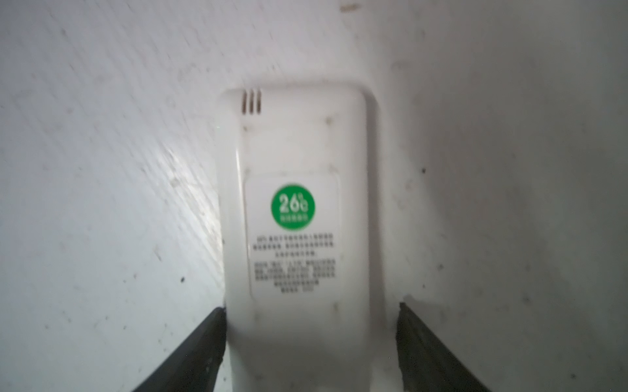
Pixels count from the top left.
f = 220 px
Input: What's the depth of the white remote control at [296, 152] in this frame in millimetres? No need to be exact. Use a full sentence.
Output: Measured from the camera, the white remote control at [296, 152] is 75 mm away.
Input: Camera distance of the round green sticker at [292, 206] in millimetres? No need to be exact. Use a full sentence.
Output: Looking through the camera, the round green sticker at [292, 206] is about 76 mm away.
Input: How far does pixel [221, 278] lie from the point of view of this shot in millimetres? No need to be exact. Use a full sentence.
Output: The z-distance from the camera to pixel [221, 278] is 94 mm.
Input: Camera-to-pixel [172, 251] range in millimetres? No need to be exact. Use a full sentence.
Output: The distance between the lens and pixel [172, 251] is 92 mm.
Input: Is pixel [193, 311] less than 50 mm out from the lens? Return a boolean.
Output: false
